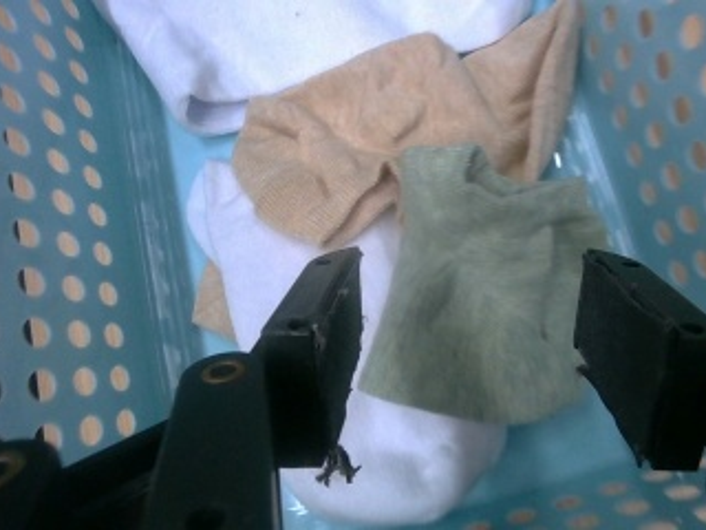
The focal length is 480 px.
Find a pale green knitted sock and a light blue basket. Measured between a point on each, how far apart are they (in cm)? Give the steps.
Pale green knitted sock: pixel (473, 358), depth ≈ 14.2 cm
Light blue basket: pixel (691, 146), depth ≈ 14.1 cm
Gap across the image ≈ 9.0 cm
Depth gap = 14.2 - 14.1 = 0.1 cm
Distance = √(gap across the image² + depth gap²) = √(9.0² + 0.1²) = 9.0 cm
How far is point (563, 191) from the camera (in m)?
0.151
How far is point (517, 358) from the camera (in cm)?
14.4
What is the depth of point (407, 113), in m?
0.176
